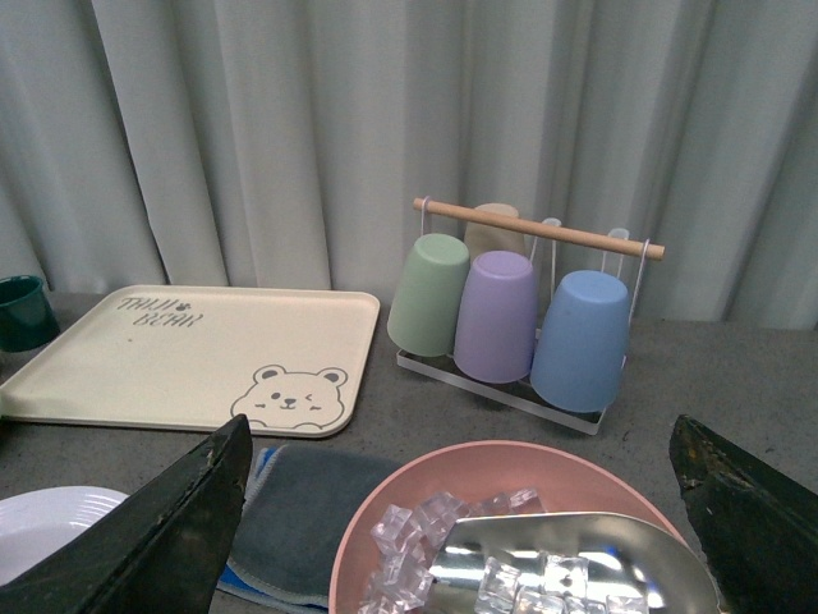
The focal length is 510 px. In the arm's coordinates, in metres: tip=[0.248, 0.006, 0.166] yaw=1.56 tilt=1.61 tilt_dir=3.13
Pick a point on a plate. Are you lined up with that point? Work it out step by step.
Plate: pixel (37, 526)
Spot straight below the gripper: below the image
Offset right in the image ≈ -0.299 m
Offset up in the image ≈ 0.184 m
Image right, in the arm's axes = (cos(yaw), sin(yaw)) = (cos(1.56), sin(1.56)) = (0.011, 1.000)
Image up, in the arm's axes = (-sin(yaw), cos(yaw)) = (-1.000, 0.011)
Move = offset right × image right + offset up × image up = -0.299 × (0.011, 1.000) + 0.184 × (-1.000, 0.011) = (-0.187, -0.297) m
Target = tip + move = (0.248, 0.006) + (-0.187, -0.297) = (0.061, -0.291) m
Distance to move = √((-0.187)² + (-0.297)²) = 0.351 m
Lined up (within 0.02 m)? 0.351 ≥ 0.02, so no
